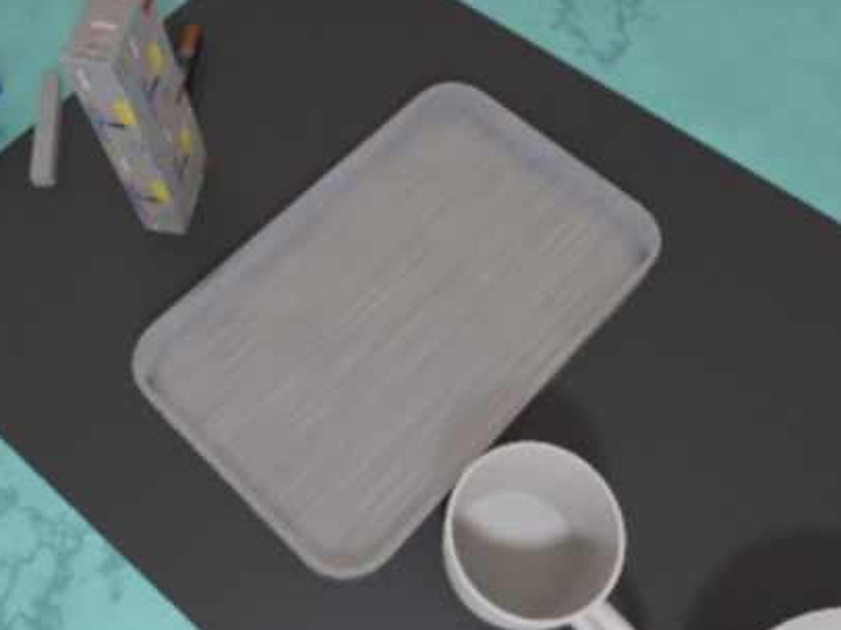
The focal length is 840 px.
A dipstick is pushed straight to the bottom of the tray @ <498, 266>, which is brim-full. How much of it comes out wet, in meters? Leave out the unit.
0.02

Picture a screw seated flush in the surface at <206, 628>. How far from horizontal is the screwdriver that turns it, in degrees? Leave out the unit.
89

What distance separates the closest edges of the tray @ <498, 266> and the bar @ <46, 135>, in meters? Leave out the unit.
0.13

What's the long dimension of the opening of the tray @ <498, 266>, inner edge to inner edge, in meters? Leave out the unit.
0.27

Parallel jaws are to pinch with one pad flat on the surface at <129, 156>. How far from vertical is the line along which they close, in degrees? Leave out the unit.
90

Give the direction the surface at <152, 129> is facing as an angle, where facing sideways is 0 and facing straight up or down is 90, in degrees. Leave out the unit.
1

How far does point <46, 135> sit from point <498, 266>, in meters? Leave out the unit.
0.30

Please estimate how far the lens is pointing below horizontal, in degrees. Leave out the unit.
66

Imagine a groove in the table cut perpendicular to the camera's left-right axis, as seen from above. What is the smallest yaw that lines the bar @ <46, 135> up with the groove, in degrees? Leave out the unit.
12

